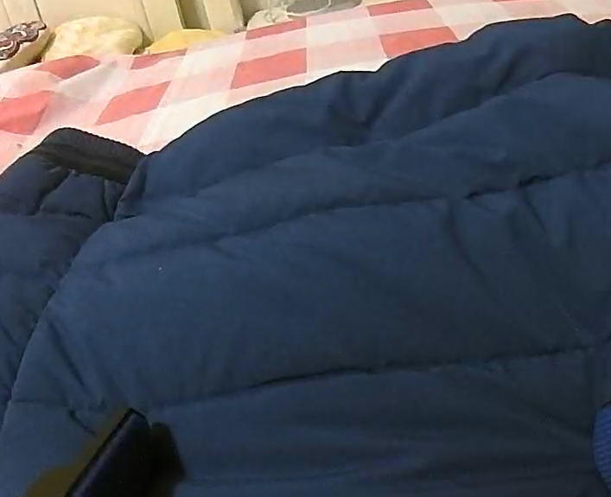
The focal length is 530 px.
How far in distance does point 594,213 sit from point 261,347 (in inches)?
3.60

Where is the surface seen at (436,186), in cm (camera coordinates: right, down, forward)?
(3.6, -1.7, 14.4)

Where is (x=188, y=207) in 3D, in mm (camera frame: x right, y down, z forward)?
(-37, -13, 169)

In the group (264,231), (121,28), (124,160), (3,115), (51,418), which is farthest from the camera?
(121,28)

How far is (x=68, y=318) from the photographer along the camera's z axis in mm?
141

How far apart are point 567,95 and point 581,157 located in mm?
24

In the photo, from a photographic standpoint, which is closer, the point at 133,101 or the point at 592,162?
the point at 592,162

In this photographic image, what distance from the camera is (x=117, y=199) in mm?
205

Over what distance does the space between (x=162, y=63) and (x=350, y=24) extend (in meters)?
0.168

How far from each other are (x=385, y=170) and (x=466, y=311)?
0.052 meters

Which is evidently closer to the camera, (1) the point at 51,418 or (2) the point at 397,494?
(2) the point at 397,494

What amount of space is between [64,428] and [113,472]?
0.029 metres

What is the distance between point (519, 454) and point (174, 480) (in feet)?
0.246

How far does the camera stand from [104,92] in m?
0.424

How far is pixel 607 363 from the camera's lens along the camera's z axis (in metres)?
0.109

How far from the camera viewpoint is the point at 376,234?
0.135 m

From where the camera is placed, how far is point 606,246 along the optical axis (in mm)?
120

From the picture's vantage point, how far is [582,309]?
0.116m

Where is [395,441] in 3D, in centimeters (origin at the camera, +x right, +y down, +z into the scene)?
(1.8, 4.0, 10.5)

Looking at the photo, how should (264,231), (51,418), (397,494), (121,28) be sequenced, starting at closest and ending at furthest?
(397,494), (51,418), (264,231), (121,28)

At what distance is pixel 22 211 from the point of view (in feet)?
0.628

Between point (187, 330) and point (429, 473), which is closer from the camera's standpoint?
point (429, 473)

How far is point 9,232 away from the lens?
0.178 meters
